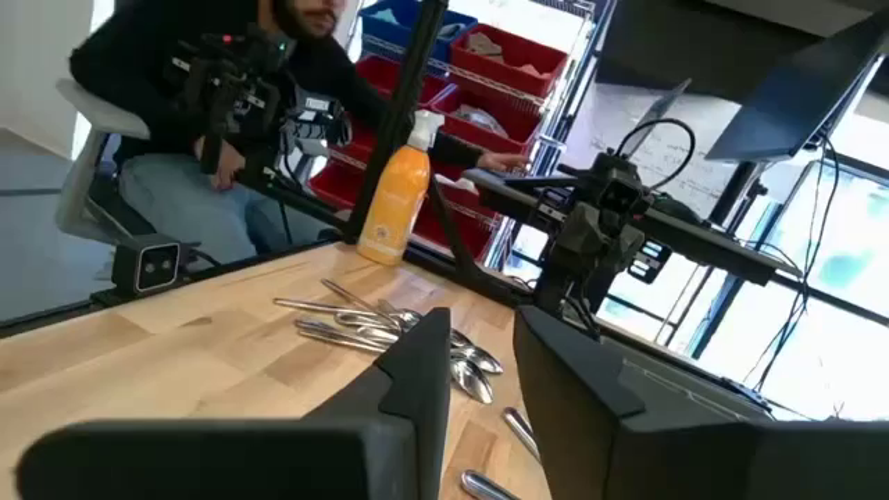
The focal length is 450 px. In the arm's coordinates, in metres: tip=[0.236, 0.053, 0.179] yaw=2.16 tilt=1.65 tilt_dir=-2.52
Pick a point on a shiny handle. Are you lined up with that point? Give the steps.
Shiny handle: pixel (474, 479)
Going straight down, the gripper lands: below the picture
Gap right in the picture ≈ 0.090 m
Gap up in the picture ≈ 0.187 m
Picture right, in the arm's axes = (cos(yaw), sin(yaw)) = (cos(2.16), sin(2.16)) = (-0.556, 0.831)
Picture up, in the arm's axes = (-sin(yaw), cos(yaw)) = (-0.831, -0.556)
Move = gap right * picture right + gap up * picture up = 0.090 * (-0.556, 0.831) + 0.187 * (-0.831, -0.556) = (-0.205, -0.029) m
Target = tip + move = (0.236, 0.053) + (-0.205, -0.029) = (0.031, 0.024) m
Length of the move = sqrt((-0.205)^2 + (-0.029)^2) = 0.207 m
Lined up (within 0.02 m)? 0.207 >= 0.02, so no
